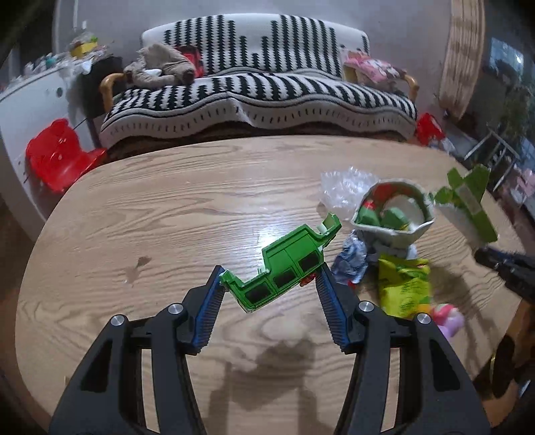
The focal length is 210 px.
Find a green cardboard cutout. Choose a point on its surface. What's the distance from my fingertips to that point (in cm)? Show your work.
Where the fingertips would meet: pixel (267, 270), depth: about 13.1 cm
Green cardboard cutout: pixel (284, 268), depth: about 9.7 cm
Forward = object depth - fingertip depth = 9.7 - 13.1 = -3.4 cm
Right of the fingertips: about 0.8 cm
Down from the fingertips: about -1.0 cm
Total distance = sqrt(forward^2 + right^2 + down^2) = sqrt((-3.4)^2 + 0.8^2 + (-1.0)^2) = 3.6 cm
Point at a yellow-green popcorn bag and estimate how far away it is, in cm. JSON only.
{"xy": [405, 284], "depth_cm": 15.8}
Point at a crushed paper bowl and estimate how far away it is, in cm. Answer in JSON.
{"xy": [395, 214], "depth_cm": 17.6}
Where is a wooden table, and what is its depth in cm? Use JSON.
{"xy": [167, 218], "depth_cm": 25.8}
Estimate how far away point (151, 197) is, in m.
0.286
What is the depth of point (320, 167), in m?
0.351
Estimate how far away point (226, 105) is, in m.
0.705
